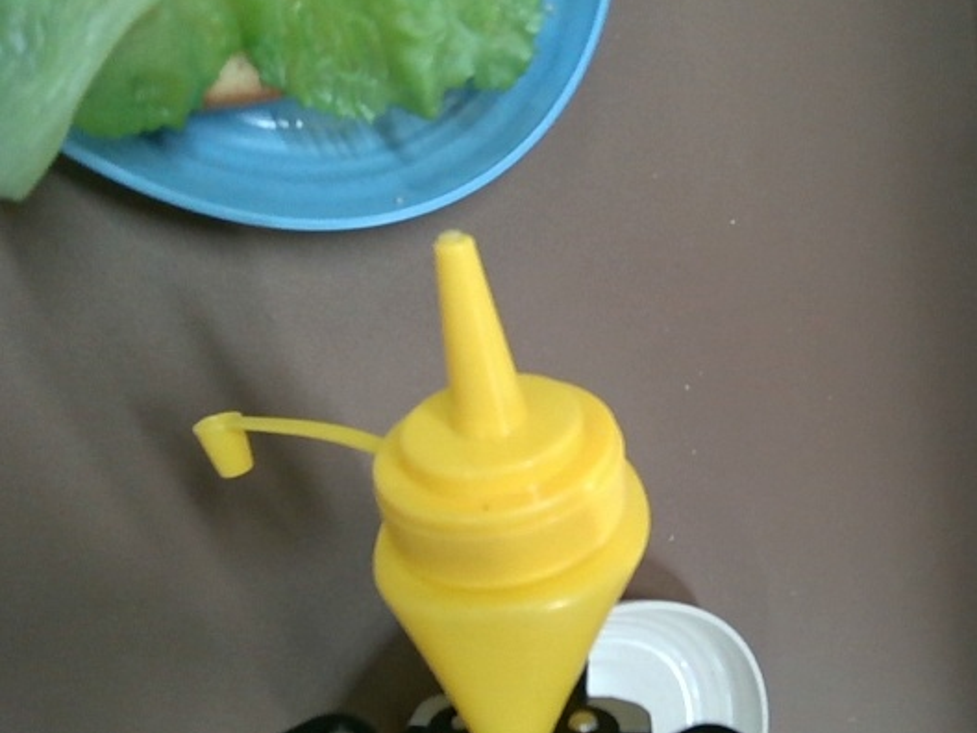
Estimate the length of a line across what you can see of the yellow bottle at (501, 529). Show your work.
Physical size ≈ 4.1 cm
Endpoints: (394, 612), (620, 440)
Size in the image = √((620 - 394)² + (612 - 440)²) = 284 px
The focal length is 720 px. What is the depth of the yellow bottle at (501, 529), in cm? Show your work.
Depth = focal length × physical size / size in the image = 720 × 4.1 / 284 = 10.4 cm
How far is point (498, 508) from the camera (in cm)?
9.5
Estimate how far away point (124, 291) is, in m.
0.202
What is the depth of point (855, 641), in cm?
42.6
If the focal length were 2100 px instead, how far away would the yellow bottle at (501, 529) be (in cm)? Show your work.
Depth = focal length × physical size / size in the image = 2100 × 4.1 / 284 = 30.3 cm
